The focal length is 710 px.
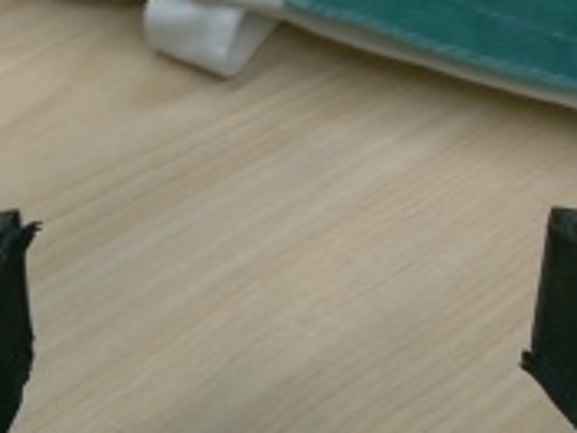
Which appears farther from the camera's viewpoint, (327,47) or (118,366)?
(327,47)

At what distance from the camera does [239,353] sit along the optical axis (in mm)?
144

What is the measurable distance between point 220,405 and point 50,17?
121 millimetres

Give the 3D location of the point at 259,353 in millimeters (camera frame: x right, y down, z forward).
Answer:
(-6, 28, 144)

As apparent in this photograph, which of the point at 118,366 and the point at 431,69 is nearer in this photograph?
the point at 118,366

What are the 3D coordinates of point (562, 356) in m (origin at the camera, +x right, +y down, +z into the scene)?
(0.034, 0.018, 0.093)

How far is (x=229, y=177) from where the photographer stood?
0.548ft

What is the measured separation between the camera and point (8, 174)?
6.44 inches

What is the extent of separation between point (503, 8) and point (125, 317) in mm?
129

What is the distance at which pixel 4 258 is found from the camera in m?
0.08

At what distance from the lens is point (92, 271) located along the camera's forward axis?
0.497ft

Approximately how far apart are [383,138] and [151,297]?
0.07m

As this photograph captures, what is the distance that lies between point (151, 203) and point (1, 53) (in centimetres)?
6.6

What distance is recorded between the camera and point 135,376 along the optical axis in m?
0.14

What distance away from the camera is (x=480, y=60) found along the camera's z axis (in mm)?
181

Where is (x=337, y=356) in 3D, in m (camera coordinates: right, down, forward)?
(0.010, 0.028, 0.146)

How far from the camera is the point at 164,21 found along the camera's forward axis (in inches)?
7.07

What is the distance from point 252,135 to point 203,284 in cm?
4.3

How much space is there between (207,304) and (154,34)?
76mm

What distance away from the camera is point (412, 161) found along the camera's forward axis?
6.87 inches
